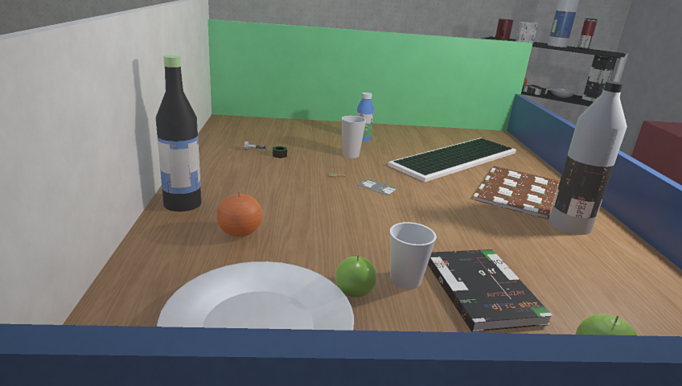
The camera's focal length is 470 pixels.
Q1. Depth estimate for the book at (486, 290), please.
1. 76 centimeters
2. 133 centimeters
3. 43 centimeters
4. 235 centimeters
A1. 1. 76 centimeters

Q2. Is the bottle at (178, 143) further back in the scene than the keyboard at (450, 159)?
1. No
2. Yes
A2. 1. No

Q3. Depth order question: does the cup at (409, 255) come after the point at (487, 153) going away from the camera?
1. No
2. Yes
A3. 1. No

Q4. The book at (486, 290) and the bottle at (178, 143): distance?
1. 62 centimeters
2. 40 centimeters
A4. 1. 62 centimeters

